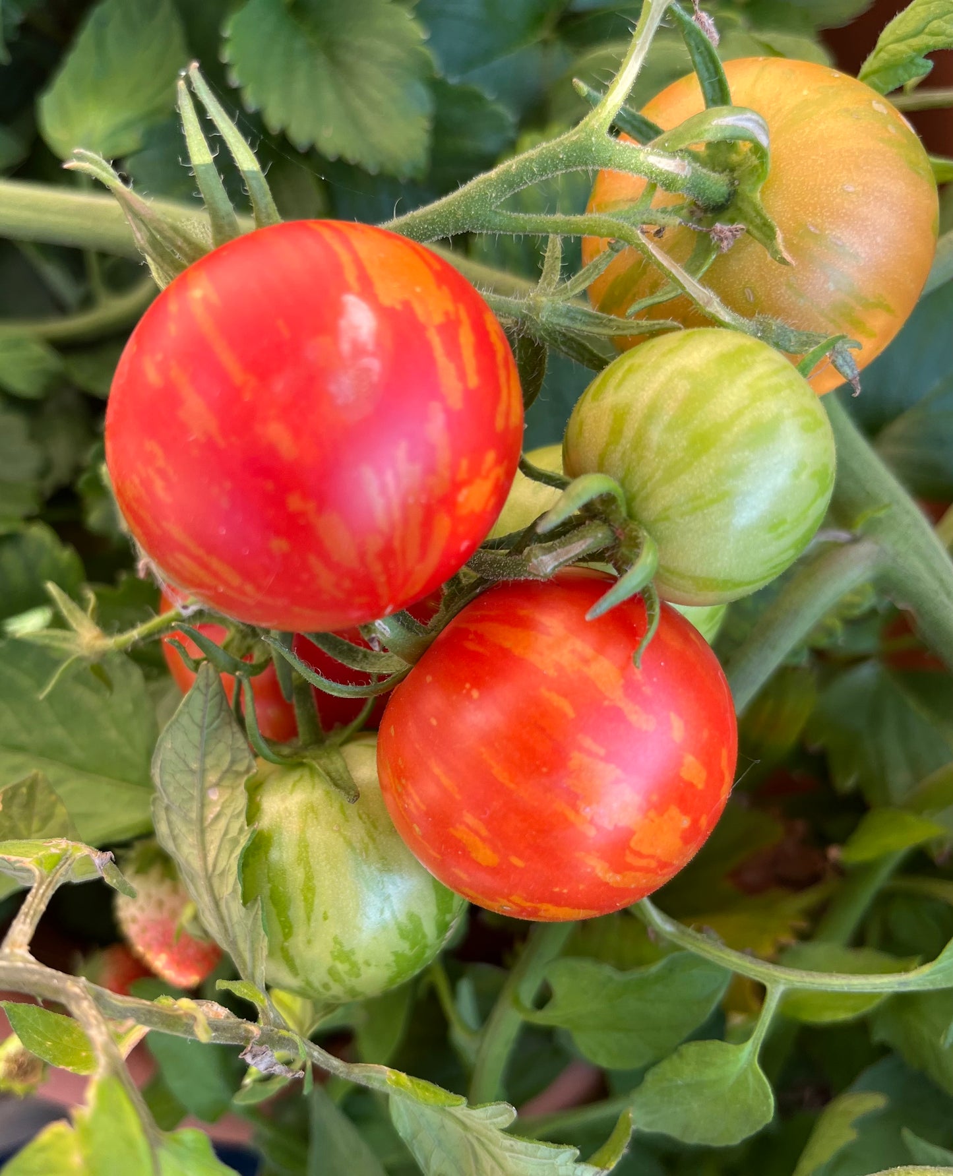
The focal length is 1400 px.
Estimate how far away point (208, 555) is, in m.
0.142
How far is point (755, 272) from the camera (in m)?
0.182
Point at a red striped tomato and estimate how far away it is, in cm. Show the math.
Location: (314, 426)
Endpoints: (141, 546), (484, 303)
Size in the image = √((484 - 141)² + (546 - 303)²) = 420 px
Physical size ≈ 4.2 cm
Distance from the camera = focal length × physical size / size in the image = 1400 × 4.2 / 420 = 14.0 cm
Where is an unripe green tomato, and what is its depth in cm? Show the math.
Location: (708, 456)
Endpoints: (638, 348), (784, 569)
Size in the image = √((784 - 638)² + (569 - 348)²) = 265 px
Physical size ≈ 2.9 cm
Distance from the camera = focal length × physical size / size in the image = 1400 × 2.9 / 265 = 15.3 cm
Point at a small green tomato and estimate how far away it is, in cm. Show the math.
Location: (339, 883)
Endpoints: (289, 768), (384, 989)
Size in the image = √((384 - 289)² + (989 - 768)²) = 241 px
Physical size ≈ 3.2 cm
Distance from the camera = focal length × physical size / size in the image = 1400 × 3.2 / 241 = 18.6 cm
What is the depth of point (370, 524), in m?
0.141
